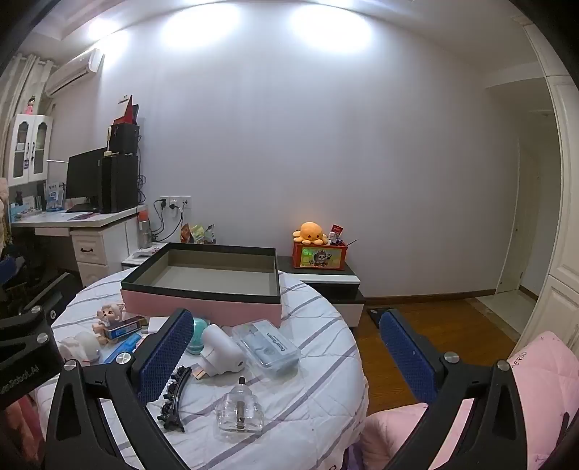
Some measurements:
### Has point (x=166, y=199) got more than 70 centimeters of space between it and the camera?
Yes

